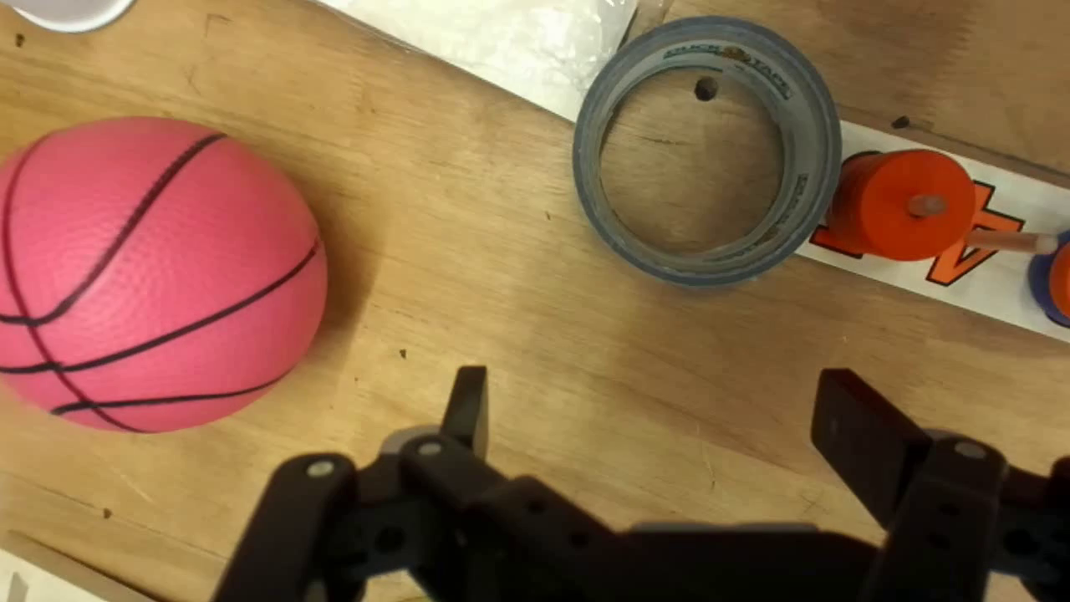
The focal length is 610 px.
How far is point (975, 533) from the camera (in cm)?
8.7
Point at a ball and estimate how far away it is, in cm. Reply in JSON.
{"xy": [165, 266], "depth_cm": 18.9}
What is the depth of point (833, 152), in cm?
20.3
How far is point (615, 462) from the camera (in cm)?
28.1
